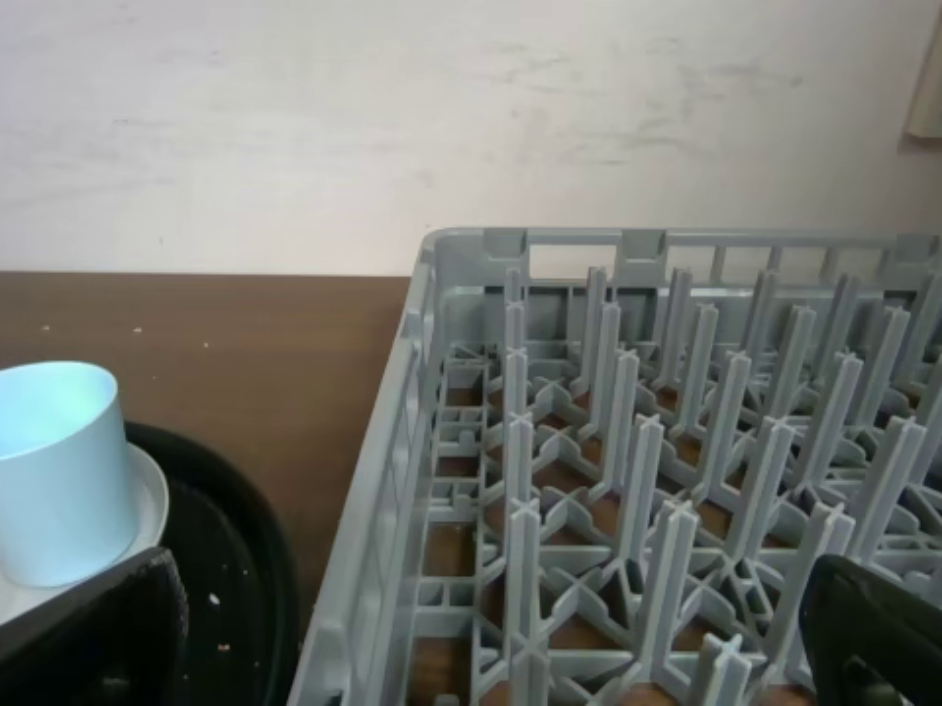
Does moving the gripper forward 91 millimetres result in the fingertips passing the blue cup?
no
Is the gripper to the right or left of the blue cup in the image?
right
